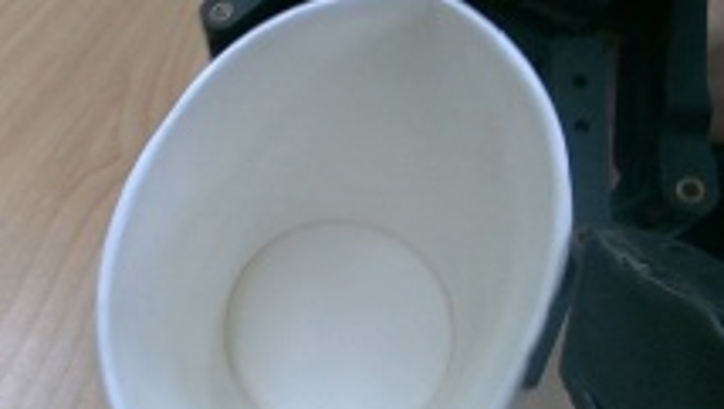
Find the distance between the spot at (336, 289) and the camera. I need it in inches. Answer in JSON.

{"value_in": 5.9}

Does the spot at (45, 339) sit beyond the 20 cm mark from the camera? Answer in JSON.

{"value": true}

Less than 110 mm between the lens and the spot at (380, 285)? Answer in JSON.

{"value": false}

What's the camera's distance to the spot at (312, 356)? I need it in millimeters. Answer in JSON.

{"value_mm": 147}

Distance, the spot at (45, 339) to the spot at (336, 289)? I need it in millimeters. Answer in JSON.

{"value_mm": 159}

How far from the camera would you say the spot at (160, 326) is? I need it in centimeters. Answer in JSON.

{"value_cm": 13.3}

